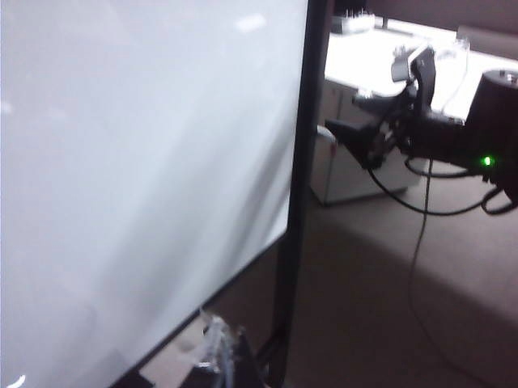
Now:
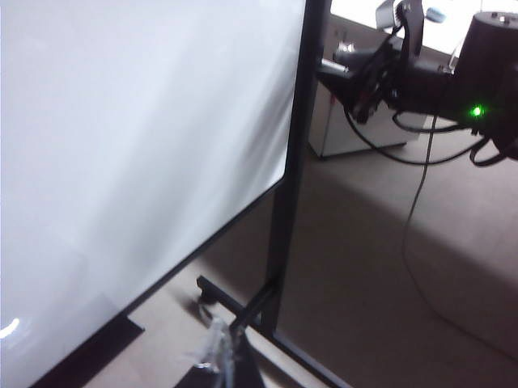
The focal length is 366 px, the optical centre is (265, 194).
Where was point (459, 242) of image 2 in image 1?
[466, 287]
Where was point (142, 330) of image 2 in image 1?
[153, 385]
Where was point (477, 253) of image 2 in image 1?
[485, 298]
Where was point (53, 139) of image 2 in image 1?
[81, 214]
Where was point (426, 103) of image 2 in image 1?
moved
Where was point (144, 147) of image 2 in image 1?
[157, 214]
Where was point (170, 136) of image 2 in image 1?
[180, 202]
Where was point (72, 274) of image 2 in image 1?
[90, 331]
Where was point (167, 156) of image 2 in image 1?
[177, 220]
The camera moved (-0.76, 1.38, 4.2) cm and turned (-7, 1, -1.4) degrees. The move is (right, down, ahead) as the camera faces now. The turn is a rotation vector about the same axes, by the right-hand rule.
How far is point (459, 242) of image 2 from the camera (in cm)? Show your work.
Match in image 1: (466, 287)
Lens distortion: small
Corrected for the turn = (466, 287) rotated by (7, -1, 1.4) degrees = (451, 245)
Disparity in x = 451 - 459 = -8 px, too small to triangulate
Estimated depth: about 139.8 cm
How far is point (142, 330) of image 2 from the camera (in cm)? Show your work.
Match in image 1: (153, 385)
Lens distortion: small
Corrected for the turn = (153, 385) rotated by (7, -1, 1.4) degrees = (148, 329)
Disparity in x = 148 - 142 = 6 px, too small to triangulate
Estimated depth: about 39.6 cm
